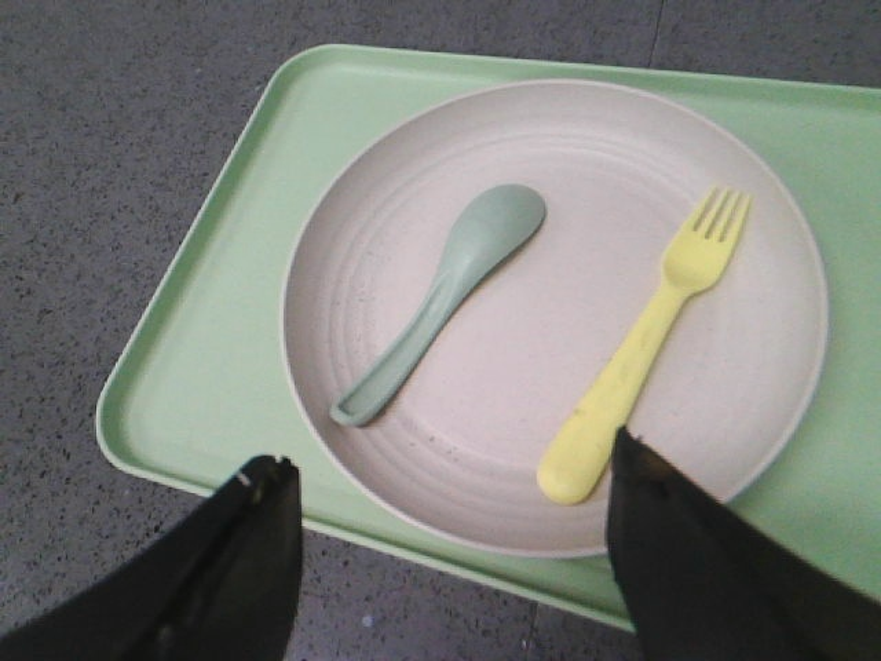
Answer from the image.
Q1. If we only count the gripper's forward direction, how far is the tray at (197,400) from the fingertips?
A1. 189 mm

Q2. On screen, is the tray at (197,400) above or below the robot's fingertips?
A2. above

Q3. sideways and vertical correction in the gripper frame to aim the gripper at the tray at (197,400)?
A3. left: 118 mm and down: 80 mm

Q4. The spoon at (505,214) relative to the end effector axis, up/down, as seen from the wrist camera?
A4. up: 3 mm

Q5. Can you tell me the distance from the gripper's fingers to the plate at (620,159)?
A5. 259 mm

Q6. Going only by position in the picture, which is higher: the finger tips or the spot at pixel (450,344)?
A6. the spot at pixel (450,344)

